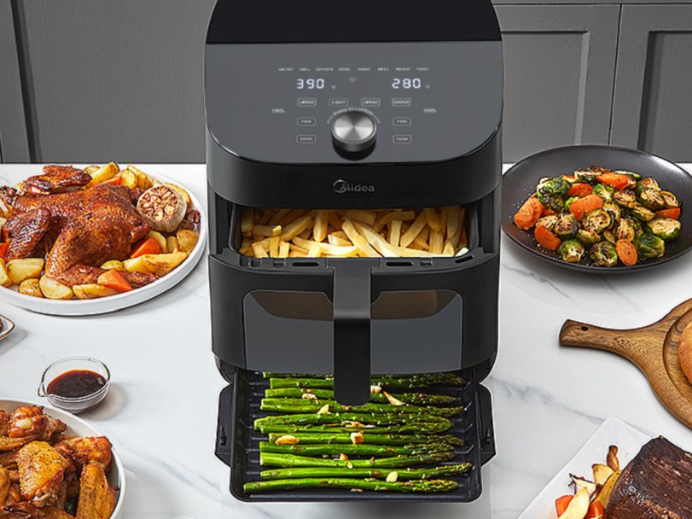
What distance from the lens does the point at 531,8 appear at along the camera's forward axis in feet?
10.6

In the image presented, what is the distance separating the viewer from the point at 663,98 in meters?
3.39

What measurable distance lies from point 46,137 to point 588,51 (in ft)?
6.42

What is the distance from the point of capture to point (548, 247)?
190cm

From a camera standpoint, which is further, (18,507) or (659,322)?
(659,322)

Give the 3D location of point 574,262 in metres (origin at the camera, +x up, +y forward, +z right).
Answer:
(-0.01, 1.85, 0.44)

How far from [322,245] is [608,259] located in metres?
0.76

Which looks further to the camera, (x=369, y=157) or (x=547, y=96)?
(x=547, y=96)

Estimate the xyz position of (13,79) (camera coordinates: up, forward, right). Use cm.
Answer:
(64, 343, -118)

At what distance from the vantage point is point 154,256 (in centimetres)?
184

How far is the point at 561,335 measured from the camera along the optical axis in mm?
1680

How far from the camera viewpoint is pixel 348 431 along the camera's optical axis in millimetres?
1383

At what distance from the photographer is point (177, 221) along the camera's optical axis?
1932 millimetres

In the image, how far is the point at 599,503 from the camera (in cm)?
132

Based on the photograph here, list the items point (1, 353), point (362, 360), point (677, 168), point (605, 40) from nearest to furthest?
1. point (362, 360)
2. point (1, 353)
3. point (677, 168)
4. point (605, 40)

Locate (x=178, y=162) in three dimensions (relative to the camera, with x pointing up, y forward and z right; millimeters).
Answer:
(356, 3553, -614)

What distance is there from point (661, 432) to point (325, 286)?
66cm

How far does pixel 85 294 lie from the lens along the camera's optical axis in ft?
5.78

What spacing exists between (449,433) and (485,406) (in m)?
0.07

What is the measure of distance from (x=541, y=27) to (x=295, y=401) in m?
2.22

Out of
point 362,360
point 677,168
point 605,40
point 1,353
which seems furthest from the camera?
point 605,40

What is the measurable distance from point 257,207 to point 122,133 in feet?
7.71

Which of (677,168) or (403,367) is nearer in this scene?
(403,367)
